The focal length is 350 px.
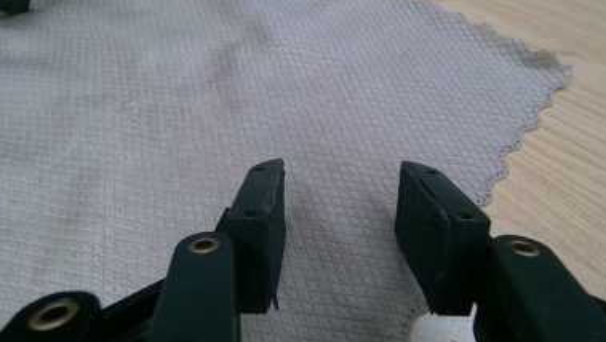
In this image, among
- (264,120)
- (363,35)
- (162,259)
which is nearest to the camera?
(162,259)

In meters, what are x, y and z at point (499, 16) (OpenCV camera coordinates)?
(0.094, -0.074, 0.164)

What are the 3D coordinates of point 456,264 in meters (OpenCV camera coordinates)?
(0.031, 0.019, 0.068)

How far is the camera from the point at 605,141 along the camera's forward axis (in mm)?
125

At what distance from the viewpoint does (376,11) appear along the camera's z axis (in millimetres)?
166

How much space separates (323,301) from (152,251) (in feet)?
0.176

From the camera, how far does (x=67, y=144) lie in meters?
0.127

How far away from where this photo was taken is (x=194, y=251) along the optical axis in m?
0.065

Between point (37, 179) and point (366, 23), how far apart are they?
0.479 ft

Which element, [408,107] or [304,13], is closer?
[408,107]

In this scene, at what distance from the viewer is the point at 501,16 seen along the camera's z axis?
0.164 m

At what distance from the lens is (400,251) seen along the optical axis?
4.13 inches

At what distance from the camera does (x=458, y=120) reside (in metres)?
0.131

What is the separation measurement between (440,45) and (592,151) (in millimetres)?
73

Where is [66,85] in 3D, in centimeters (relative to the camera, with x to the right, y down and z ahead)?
(-9.6, -3.5, 14.3)

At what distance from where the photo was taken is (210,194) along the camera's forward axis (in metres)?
0.116

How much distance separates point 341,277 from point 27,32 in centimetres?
17.5

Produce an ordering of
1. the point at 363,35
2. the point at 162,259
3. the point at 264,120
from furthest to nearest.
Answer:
1. the point at 363,35
2. the point at 264,120
3. the point at 162,259

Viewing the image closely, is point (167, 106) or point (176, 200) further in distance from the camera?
point (167, 106)

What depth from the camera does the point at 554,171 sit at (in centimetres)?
11.9

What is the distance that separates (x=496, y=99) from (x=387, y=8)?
2.72 inches

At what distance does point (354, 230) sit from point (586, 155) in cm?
9.1

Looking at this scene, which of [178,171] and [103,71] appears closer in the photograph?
[178,171]
